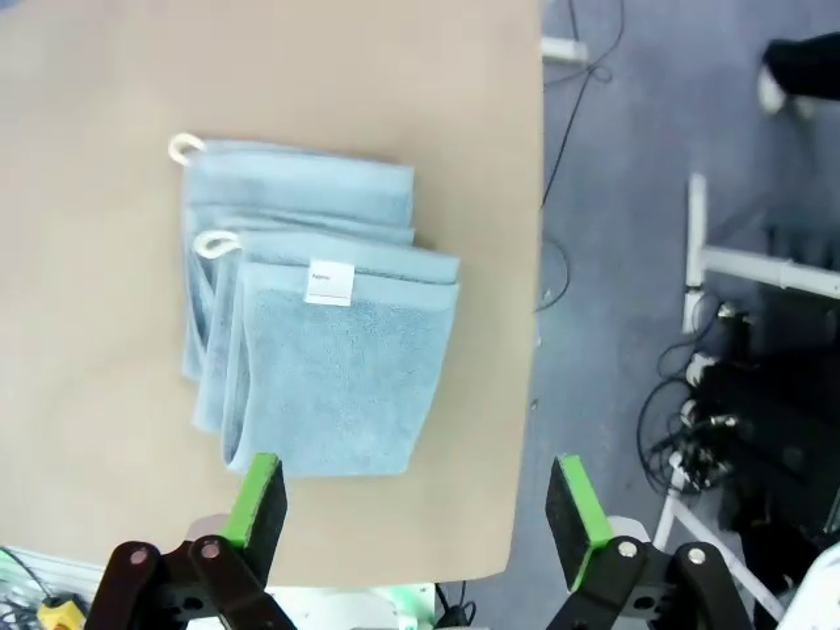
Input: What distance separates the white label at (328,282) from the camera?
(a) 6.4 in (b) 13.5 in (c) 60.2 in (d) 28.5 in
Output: b
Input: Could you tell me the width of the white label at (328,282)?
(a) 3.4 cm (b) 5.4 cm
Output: a
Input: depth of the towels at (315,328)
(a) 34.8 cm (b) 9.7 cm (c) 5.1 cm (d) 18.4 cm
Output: a
